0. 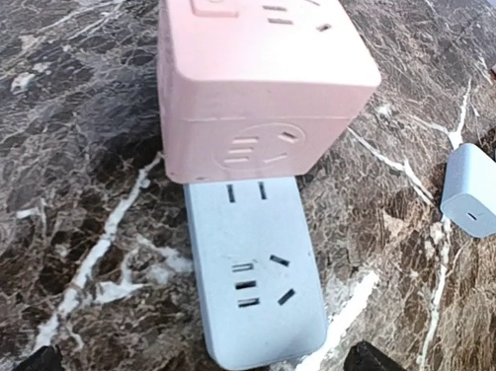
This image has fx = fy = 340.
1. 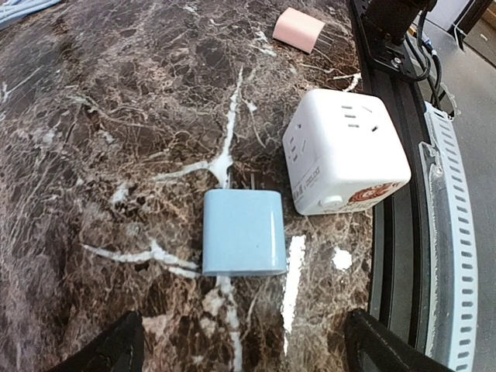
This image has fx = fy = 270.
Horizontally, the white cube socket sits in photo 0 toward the right.
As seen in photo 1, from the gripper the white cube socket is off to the right.
